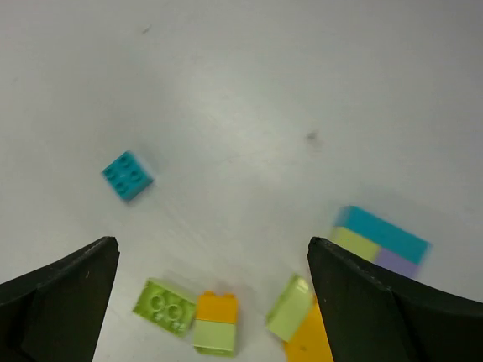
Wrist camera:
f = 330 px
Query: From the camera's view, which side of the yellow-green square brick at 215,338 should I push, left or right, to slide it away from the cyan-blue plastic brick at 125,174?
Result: left
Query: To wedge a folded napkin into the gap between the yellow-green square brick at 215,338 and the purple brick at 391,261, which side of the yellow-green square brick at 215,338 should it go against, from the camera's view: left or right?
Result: right
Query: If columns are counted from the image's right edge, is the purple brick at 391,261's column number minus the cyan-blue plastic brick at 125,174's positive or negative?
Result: negative
